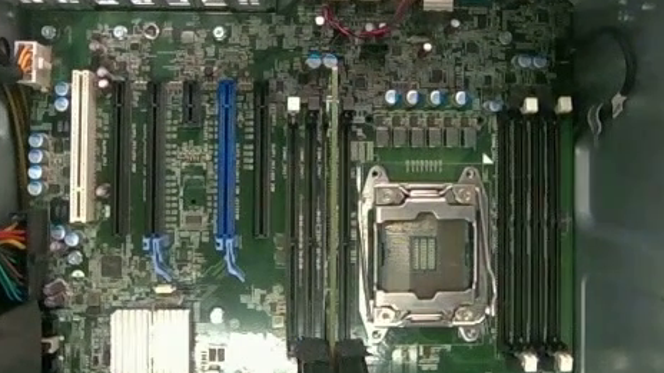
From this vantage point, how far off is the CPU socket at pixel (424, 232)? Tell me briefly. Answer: 33.1 cm or so.
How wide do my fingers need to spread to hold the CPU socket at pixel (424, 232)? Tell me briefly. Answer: roughly 7.7 cm
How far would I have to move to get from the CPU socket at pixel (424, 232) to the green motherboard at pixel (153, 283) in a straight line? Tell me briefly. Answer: Around 16.1 cm, point to point.
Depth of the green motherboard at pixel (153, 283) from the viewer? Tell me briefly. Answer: Roughly 32.8 cm.
